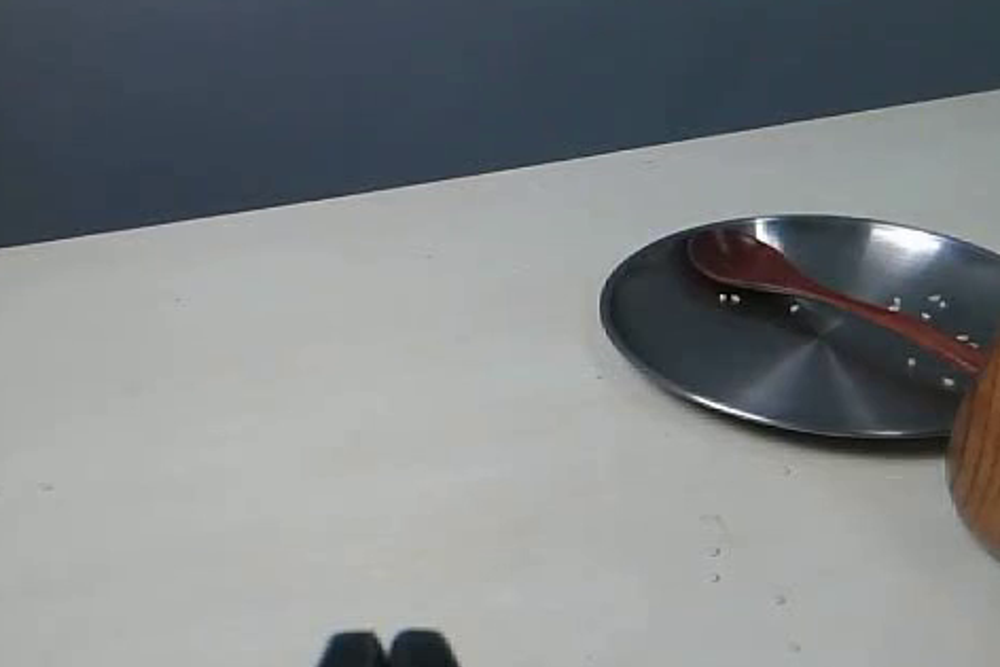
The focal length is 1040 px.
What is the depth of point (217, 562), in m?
0.394
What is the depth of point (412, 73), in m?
0.851
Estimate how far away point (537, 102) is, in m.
0.889
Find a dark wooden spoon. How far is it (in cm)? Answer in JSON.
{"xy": [738, 259], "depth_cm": 53.6}
